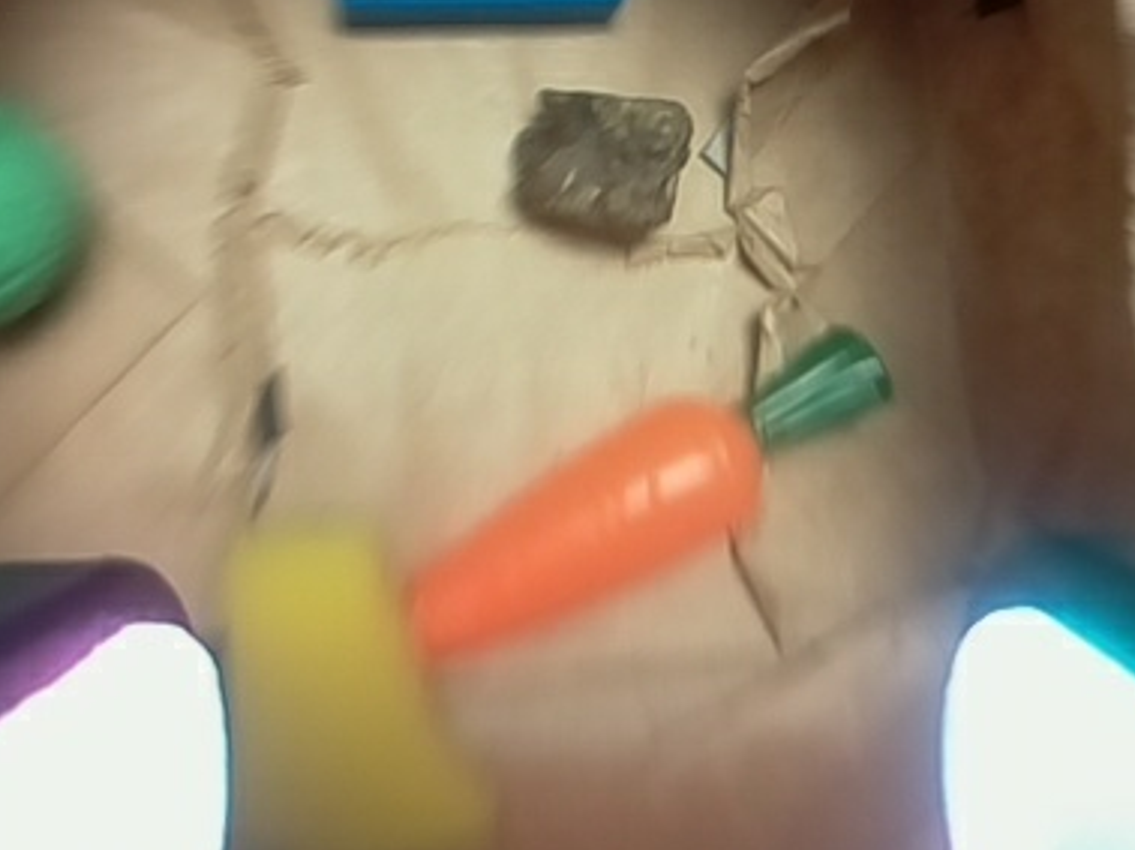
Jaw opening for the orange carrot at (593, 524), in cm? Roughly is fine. 3 cm.
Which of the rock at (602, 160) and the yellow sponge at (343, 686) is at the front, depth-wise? The yellow sponge.
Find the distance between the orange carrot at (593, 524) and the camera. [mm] 192 mm.
